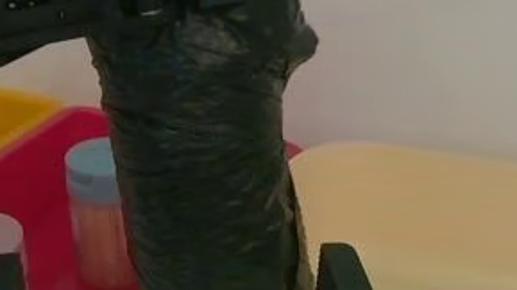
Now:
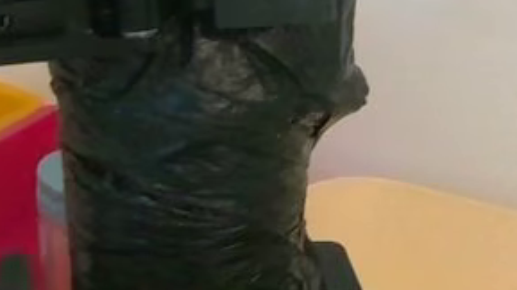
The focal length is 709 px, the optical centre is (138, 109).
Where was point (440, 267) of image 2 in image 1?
[429, 216]
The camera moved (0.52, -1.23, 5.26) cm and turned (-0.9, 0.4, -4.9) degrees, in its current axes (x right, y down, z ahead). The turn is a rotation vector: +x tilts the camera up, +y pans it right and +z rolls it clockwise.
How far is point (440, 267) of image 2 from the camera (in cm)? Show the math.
In image 1: (429, 216)
Lens distortion: small
Corrected for the turn = (429, 216) rotated by (0.9, -0.4, 4.9) degrees = (413, 228)
Parallax in y = 228 - 267 = -39 px
Pixels from centre = 228 - 109 = 119 px
Depth = (focal length * move down - pixels from centre * move ahead) / parallax = (709 * (-1.23) - 119 * 5.26) / (-39) = (-872.07 - 625.94) / (-39) = -1498.01 / (-39) = 38.4 cm
